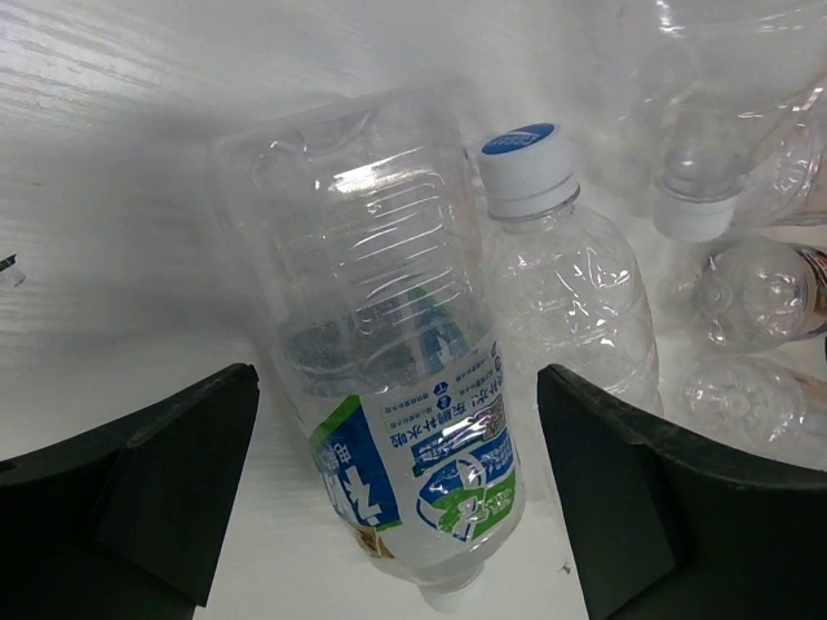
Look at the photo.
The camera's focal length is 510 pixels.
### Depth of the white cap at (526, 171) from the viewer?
approximately 158 mm

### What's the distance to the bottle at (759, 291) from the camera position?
approximately 237 mm

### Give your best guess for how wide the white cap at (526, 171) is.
approximately 29 mm

